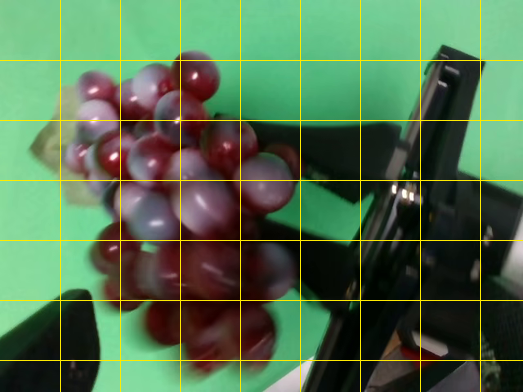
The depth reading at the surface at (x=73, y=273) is 0.371 m.
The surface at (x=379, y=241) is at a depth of 0.181 m.
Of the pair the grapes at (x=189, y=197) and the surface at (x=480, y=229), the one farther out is the surface at (x=480, y=229).
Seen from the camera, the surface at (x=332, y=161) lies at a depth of 0.185 m.
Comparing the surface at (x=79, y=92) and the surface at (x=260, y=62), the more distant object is the surface at (x=260, y=62).
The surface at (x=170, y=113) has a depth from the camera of 0.149 m.
